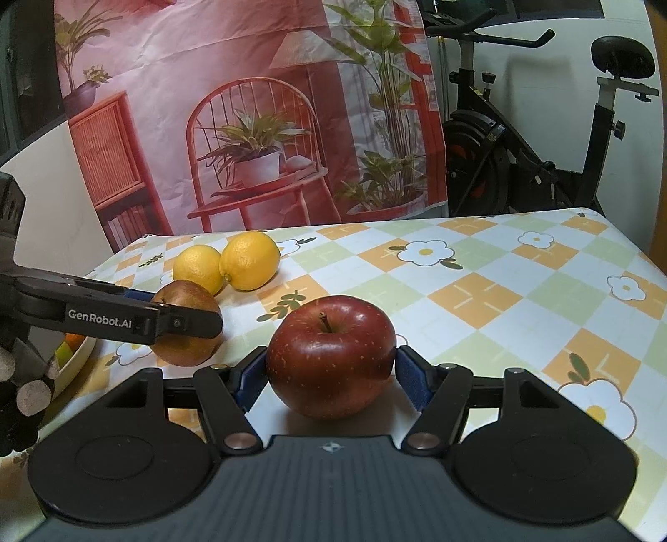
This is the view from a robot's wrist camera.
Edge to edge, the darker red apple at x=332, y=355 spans 5 centimetres.
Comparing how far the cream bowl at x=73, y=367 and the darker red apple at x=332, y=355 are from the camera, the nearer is the darker red apple.
